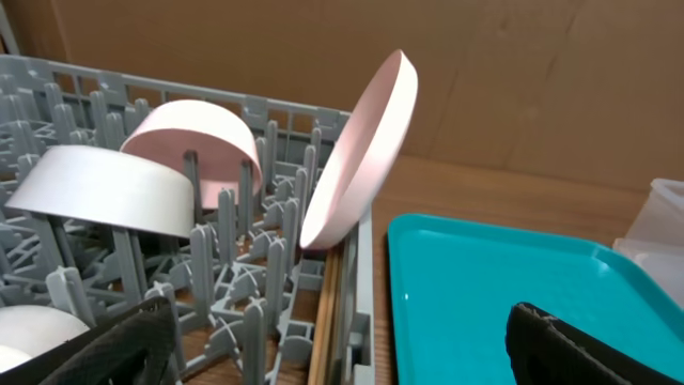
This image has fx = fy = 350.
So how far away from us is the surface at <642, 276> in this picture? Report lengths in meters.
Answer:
0.391 meters
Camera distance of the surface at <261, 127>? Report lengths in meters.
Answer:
0.447 meters
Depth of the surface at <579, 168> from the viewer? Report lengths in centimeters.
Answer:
62.9 centimeters
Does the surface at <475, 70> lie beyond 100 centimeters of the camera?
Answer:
no
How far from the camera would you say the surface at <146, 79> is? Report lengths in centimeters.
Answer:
43.2 centimeters
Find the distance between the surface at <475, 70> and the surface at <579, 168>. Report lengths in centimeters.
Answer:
28.5 centimeters
